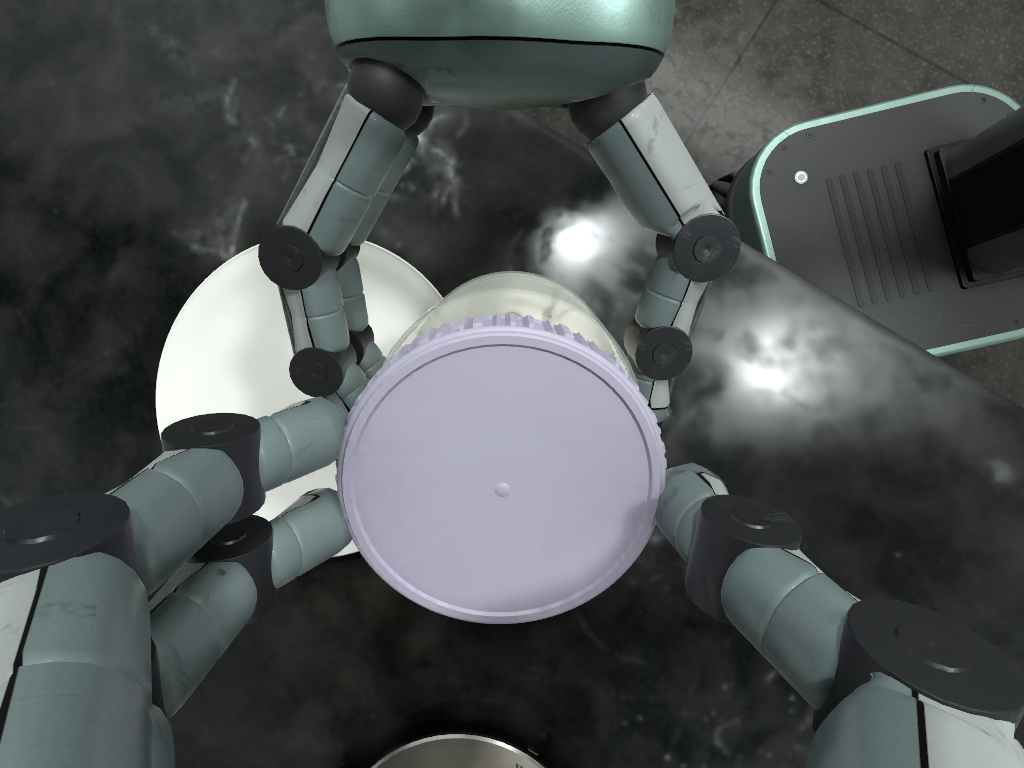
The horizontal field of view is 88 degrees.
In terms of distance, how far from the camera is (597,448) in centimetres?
11.7

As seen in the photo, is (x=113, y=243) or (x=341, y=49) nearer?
(x=341, y=49)

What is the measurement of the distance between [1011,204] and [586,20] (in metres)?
0.922

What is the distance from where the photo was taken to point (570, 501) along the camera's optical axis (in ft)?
0.396

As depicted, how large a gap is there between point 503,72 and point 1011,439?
38.0cm

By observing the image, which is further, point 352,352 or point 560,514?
point 352,352

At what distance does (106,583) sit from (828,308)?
37.3 cm

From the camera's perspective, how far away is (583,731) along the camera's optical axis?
0.328 m

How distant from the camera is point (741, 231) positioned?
91.4 cm

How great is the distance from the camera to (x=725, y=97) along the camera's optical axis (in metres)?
1.116

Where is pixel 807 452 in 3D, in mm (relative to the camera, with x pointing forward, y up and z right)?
(329, -43, 184)

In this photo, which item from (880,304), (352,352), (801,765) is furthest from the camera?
(880,304)

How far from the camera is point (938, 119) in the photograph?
2.775 feet

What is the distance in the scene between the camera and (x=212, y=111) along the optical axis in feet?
1.171

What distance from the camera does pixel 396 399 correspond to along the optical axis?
0.113 meters

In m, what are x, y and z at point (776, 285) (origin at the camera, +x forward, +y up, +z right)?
(0.334, 0.062, 0.167)

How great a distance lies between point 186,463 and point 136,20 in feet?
1.419

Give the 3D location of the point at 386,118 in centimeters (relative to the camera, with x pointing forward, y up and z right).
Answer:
(13.4, 6.7, -3.2)

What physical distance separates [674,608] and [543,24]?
318 millimetres

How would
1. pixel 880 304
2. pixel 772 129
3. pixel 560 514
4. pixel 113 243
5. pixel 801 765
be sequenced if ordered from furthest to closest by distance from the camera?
1. pixel 772 129
2. pixel 880 304
3. pixel 113 243
4. pixel 801 765
5. pixel 560 514

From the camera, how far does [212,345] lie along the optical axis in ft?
1.112

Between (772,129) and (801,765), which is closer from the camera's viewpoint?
(801,765)

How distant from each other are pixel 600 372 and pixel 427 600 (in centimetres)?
6.8
